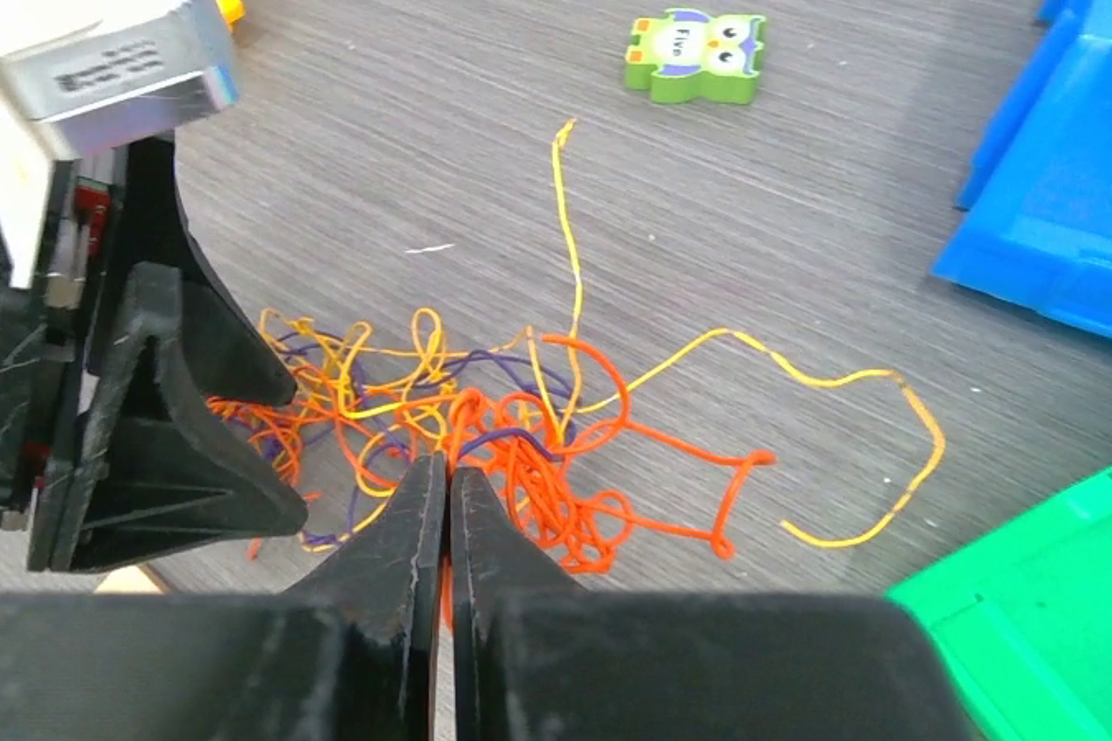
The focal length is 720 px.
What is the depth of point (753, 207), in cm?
35.4
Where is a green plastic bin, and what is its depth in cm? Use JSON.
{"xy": [1031, 606], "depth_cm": 25.7}
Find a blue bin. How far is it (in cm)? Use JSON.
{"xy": [1051, 248], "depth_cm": 26.0}
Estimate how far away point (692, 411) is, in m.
0.313
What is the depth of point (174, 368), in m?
0.170
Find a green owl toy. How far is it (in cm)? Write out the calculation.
Position in the image: (692, 50)
Edges: (626, 56), (761, 56)
Apparent size = 761 - 626 = 135 px
Real size: about 7.0 cm
Distance = focal length * real size / apparent size = 720 * 7.0 / 135 = 37.3 cm
